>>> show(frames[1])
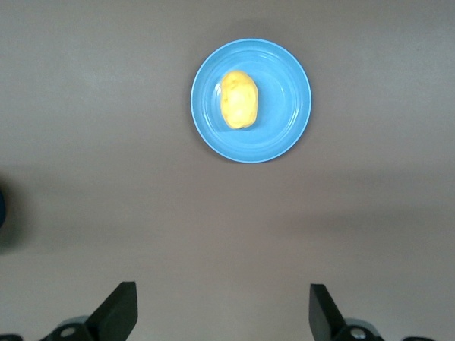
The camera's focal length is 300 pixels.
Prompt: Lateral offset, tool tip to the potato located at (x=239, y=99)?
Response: 5 millimeters right.

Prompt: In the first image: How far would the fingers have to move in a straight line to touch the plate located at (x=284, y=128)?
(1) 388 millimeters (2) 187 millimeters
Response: 1

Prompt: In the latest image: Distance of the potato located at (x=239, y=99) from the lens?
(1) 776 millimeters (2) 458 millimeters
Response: 2

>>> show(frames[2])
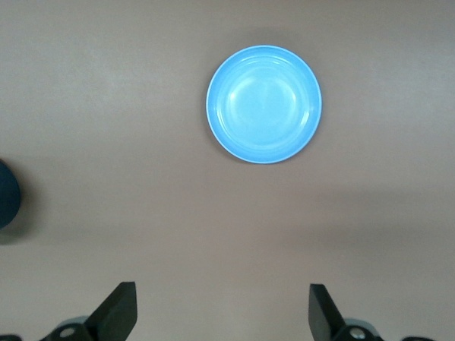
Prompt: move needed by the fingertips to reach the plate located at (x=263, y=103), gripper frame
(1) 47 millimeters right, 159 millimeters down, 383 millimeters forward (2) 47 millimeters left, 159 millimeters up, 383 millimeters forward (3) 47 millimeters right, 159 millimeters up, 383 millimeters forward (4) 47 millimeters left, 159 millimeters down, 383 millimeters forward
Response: 3

